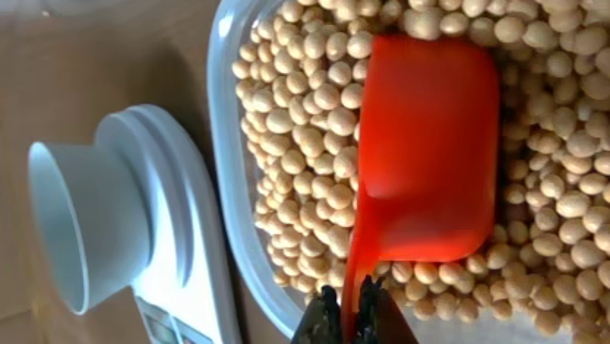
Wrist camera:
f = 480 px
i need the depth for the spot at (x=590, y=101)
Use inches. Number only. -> 3.8
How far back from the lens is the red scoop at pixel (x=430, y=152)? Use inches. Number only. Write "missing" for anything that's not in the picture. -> 4.1
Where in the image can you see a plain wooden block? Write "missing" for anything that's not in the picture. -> missing
